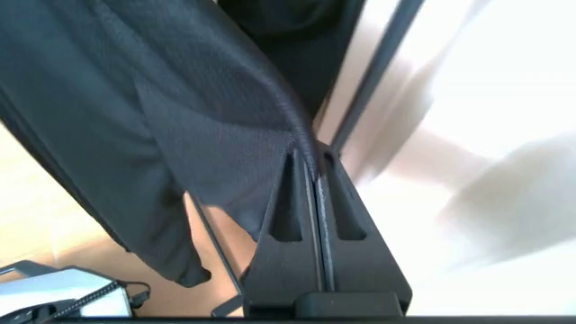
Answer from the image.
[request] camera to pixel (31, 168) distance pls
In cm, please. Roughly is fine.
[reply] I'd estimate 113cm.
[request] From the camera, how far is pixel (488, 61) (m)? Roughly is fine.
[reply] About 0.33m from the camera.
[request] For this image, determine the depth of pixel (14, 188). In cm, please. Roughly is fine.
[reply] Roughly 107cm from the viewpoint.
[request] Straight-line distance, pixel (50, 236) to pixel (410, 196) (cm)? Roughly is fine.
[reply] Around 118cm, point to point.
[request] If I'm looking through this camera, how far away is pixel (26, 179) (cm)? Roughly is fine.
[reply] That's 110cm.
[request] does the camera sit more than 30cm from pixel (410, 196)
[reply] Yes.
